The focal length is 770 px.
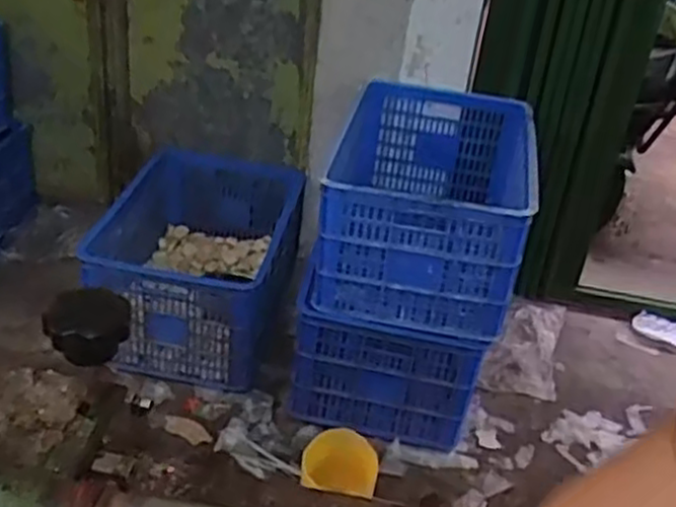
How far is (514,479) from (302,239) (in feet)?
2.82

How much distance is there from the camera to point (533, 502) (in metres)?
1.74

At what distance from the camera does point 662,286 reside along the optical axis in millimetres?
2507

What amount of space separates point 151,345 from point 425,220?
2.341 ft

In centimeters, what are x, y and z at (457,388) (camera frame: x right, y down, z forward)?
(25.7, 29.1, 166.3)

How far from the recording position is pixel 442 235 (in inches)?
59.38

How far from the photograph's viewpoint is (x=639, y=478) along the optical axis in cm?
30.5

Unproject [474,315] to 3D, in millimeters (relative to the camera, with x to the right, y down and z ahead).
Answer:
(278, 127, 1574)

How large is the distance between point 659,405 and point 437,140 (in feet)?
2.96

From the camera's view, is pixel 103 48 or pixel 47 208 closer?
pixel 103 48

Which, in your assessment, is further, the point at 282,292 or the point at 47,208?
the point at 47,208

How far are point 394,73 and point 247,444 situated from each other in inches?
39.74

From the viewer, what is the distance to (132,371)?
1.80m

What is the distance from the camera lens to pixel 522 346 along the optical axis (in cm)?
200.9

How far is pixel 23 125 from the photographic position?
7.117 feet

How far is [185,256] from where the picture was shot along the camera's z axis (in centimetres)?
214.8

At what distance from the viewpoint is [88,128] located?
7.069 feet

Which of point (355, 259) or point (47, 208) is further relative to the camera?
point (47, 208)

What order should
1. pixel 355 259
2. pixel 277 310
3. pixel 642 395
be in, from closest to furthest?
1. pixel 355 259
2. pixel 277 310
3. pixel 642 395

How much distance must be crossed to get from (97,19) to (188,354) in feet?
2.94

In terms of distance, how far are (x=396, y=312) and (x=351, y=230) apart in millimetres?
226

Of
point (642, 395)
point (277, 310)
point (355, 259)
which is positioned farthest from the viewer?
point (642, 395)

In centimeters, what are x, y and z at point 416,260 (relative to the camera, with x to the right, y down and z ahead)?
(15.4, 1.3, 152.8)
